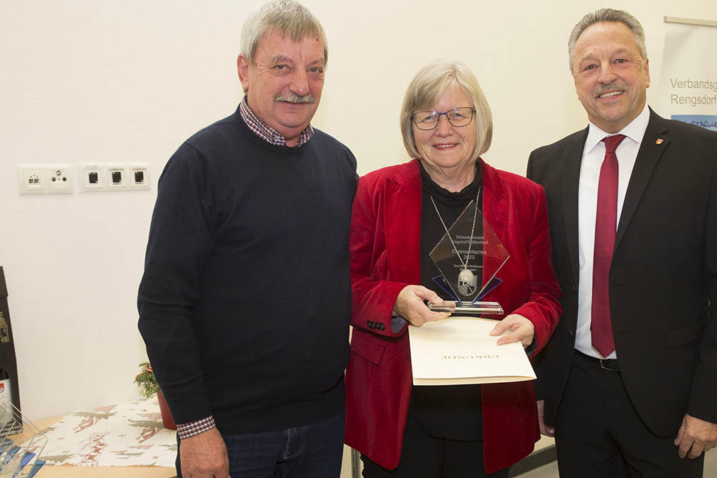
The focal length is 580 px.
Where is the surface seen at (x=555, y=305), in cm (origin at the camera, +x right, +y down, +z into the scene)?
(62, 21, 180)

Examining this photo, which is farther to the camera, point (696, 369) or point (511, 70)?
point (511, 70)

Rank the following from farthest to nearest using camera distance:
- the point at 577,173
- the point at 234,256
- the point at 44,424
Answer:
the point at 44,424 → the point at 577,173 → the point at 234,256

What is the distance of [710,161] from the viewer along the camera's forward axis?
173 centimetres

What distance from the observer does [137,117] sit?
2.49 m

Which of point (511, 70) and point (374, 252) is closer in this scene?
point (374, 252)

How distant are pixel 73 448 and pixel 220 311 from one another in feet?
3.30

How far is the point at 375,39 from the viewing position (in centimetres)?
309

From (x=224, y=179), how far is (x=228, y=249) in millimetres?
194

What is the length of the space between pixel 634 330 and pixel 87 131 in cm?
217

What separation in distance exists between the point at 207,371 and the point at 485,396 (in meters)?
0.81

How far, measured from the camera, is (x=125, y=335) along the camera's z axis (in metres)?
2.59

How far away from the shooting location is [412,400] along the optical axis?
1.77m

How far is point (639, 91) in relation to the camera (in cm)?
187

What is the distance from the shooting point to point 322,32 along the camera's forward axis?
1713 millimetres

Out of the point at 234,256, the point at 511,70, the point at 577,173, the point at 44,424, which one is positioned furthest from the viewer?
the point at 511,70

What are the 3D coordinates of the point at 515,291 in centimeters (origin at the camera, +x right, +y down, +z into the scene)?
(48, 16, 176)

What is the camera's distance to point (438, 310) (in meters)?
1.55

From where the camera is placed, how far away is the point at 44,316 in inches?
94.7

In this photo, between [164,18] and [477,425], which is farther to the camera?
[164,18]

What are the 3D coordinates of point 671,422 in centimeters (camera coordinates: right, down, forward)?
(97, 57, 178)

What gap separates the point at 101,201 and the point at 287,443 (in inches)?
53.4

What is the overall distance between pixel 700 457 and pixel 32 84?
2.72 meters
